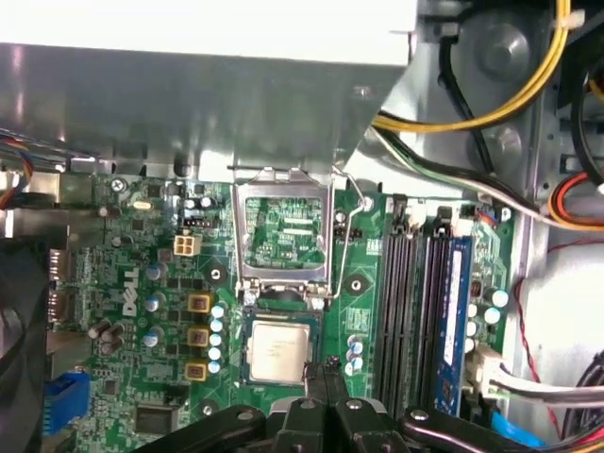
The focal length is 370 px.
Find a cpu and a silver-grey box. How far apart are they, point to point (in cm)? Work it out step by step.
Cpu: pixel (279, 347), depth ≈ 19.6 cm
Silver-grey box: pixel (188, 105), depth ≈ 8.7 cm
Offset in the image plane ≈ 9.2 cm
Depth offset = 19.6 − 8.7 = 10.9 cm
Distance = √(offset in the image plane² + depth offset²) = √(9.2² + 10.9²) = 14.3 cm
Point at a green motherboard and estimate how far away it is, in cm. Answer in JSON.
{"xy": [142, 284], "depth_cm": 20.2}
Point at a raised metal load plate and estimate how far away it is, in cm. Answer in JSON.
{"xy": [283, 232], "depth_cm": 19.9}
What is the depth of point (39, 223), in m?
0.171
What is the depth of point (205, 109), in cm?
9.0
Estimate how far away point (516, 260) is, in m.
0.205
